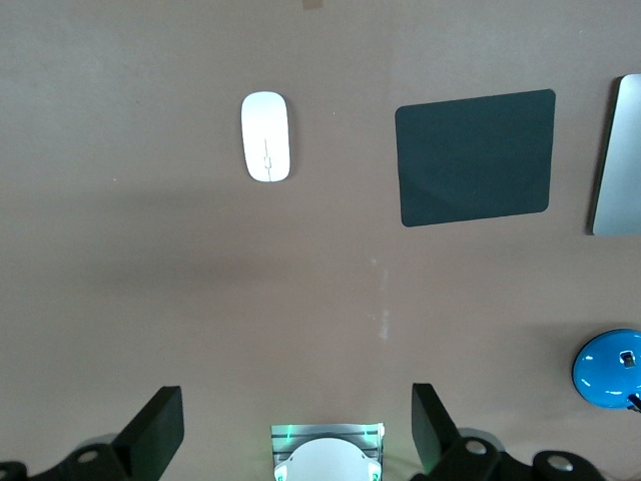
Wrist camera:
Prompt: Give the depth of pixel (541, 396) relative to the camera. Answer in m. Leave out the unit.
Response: 0.656

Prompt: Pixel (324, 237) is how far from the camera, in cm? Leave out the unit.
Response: 55.5

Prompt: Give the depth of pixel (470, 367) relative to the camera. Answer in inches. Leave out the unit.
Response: 24.9

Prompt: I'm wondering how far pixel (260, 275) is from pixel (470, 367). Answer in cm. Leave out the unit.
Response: 37.2

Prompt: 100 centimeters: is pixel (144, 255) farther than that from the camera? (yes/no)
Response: No

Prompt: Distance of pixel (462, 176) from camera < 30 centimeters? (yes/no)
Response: No

